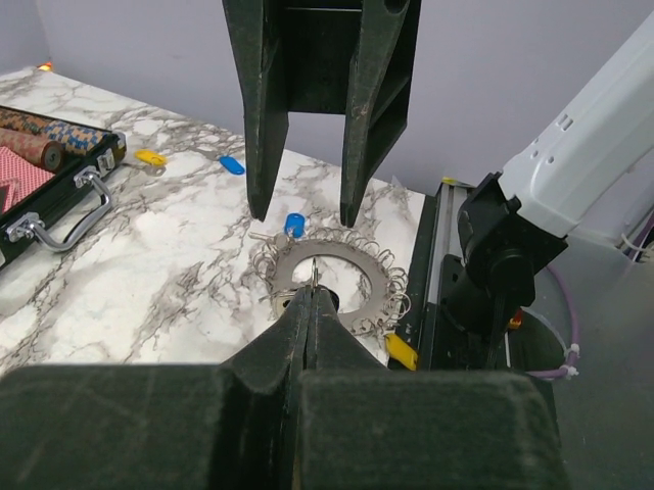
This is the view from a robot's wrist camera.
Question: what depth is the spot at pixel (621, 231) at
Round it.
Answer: About 24 inches.

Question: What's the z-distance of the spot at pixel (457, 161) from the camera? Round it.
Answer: About 25 inches.

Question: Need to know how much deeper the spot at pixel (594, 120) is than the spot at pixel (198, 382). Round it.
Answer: About 9 inches.

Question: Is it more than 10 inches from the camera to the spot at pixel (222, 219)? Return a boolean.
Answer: True

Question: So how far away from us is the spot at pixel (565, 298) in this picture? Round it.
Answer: About 19 inches.

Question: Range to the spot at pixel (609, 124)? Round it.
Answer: About 10 inches.

